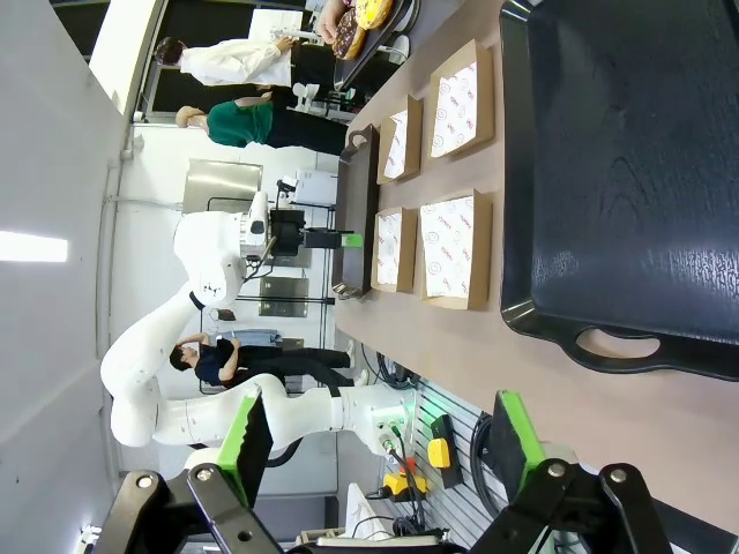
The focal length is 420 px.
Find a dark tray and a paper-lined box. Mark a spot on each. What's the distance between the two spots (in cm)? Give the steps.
Dark tray: pixel (621, 87), depth ~ 28.4 cm
Paper-lined box: pixel (396, 224), depth ~ 71.6 cm
Offset in the image plane ~ 18.3 cm
Depth offset = 71.6 - 28.4 = 43.2 cm
Distance = sqrt(offset in the image plane**2 + depth offset**2) = sqrt(18.3**2 + 43.2**2) = 46.9 cm
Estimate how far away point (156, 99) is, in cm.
372.4
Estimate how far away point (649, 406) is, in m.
0.261
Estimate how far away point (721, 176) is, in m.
0.205
